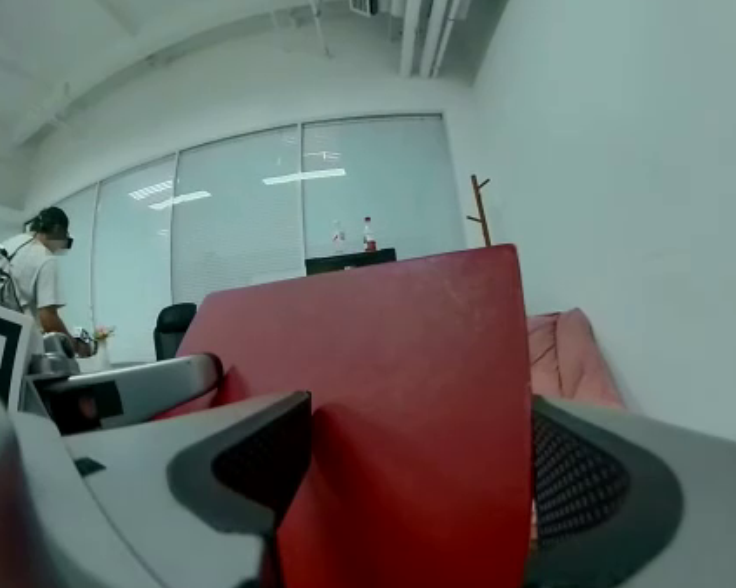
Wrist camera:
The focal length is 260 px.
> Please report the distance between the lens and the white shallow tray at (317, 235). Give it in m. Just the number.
no white shallow tray visible
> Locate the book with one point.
(395, 442)
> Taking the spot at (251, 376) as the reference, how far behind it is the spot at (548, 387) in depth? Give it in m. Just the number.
0.75
